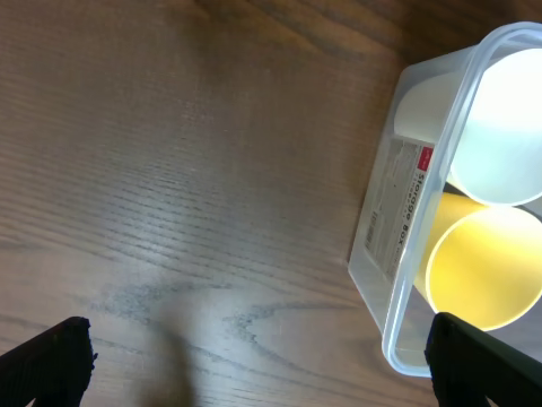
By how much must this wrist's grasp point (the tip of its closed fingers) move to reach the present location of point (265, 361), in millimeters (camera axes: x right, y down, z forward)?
(1, 101, 218)

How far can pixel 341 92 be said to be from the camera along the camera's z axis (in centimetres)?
25.8

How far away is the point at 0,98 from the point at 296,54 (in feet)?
0.641

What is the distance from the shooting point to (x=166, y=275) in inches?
10.95

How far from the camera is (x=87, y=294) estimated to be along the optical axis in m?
0.273

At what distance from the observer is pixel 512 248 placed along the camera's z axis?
0.229 m

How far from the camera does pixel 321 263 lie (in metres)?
0.294

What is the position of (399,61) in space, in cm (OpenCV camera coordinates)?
(8.8, -9.8, 25.7)

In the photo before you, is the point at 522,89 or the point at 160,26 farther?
the point at 160,26

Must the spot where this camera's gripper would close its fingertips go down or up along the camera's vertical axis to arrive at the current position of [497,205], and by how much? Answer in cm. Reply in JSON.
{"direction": "up", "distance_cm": 3.3}

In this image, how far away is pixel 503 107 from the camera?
19.3 centimetres

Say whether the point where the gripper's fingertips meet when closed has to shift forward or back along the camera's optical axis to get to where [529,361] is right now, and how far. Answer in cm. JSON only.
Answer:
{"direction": "back", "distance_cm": 2.5}

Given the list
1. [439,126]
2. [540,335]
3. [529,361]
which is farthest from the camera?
[540,335]

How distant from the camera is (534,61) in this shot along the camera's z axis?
180 mm

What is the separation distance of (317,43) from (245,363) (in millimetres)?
257

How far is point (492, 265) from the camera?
23.8 centimetres

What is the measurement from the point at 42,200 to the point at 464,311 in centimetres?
28.6

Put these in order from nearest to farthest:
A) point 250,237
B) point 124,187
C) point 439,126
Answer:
point 439,126
point 124,187
point 250,237

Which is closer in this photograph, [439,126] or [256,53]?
[439,126]

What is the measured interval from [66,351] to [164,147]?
187mm

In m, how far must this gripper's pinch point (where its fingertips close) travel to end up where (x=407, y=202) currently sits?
0.140

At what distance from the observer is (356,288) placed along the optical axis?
0.999 ft

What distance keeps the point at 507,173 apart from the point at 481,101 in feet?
0.136

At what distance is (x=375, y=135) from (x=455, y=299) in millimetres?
122

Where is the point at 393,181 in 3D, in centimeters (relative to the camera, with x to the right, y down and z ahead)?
(7.6, -1.4, 23.2)

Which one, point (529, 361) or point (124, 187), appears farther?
point (124, 187)

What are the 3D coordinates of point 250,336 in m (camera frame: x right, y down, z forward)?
(-0.018, 0.111, 0.304)
